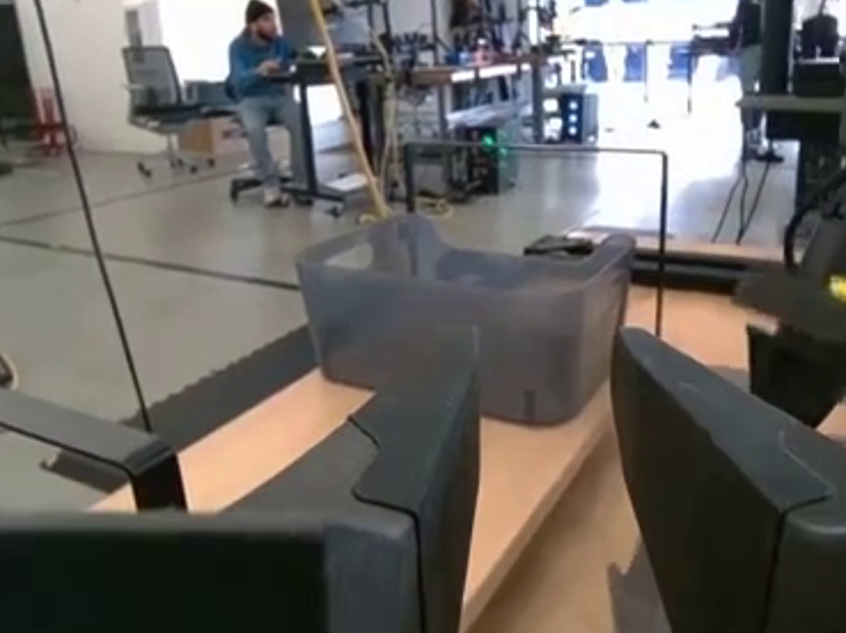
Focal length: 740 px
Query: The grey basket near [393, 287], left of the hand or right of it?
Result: left
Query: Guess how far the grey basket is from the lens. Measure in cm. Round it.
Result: 44
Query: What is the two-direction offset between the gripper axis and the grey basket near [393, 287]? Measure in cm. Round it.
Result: 6 left / 12 down
